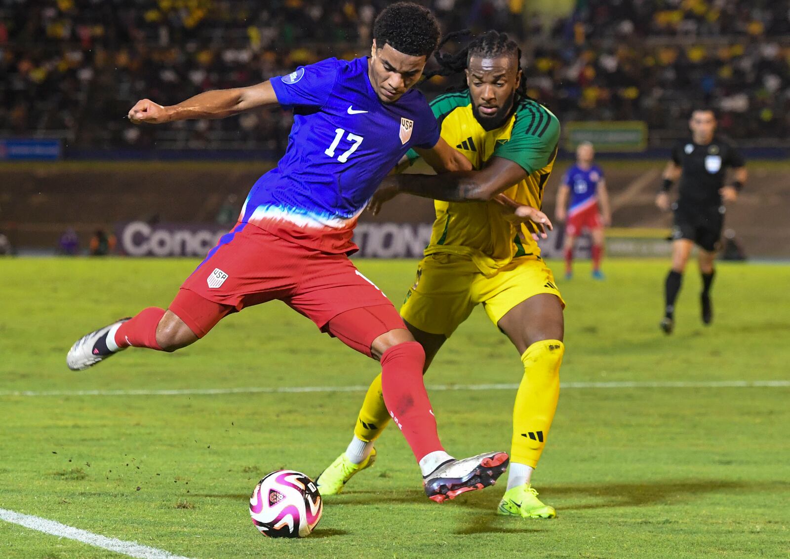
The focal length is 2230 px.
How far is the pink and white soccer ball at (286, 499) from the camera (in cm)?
908.6
